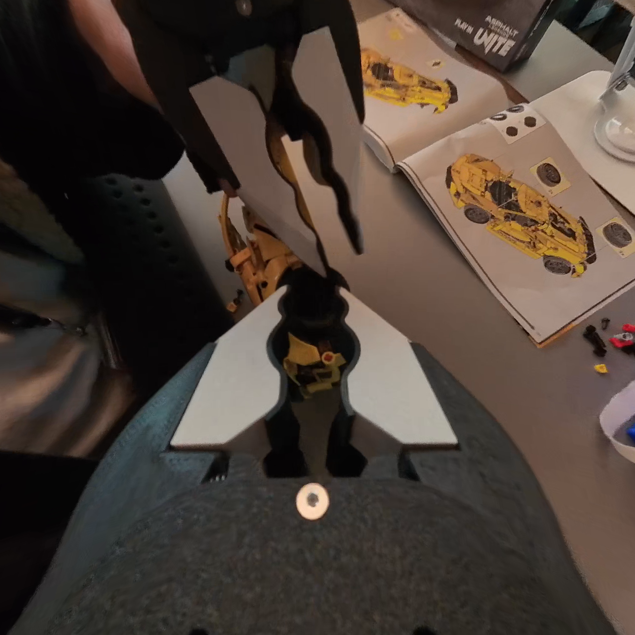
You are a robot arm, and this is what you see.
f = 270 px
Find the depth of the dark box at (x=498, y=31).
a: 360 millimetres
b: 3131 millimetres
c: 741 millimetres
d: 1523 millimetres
a
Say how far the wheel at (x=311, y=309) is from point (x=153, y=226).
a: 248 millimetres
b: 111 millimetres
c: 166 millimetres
a
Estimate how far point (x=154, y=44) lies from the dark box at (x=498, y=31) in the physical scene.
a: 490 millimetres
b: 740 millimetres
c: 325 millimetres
a
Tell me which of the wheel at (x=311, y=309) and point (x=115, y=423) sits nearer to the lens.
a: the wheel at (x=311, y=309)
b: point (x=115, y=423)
a
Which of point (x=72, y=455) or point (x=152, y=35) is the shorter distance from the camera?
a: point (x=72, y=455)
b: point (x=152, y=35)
b
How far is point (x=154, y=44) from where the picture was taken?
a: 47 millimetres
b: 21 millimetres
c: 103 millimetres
c
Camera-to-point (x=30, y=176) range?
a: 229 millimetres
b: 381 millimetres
a
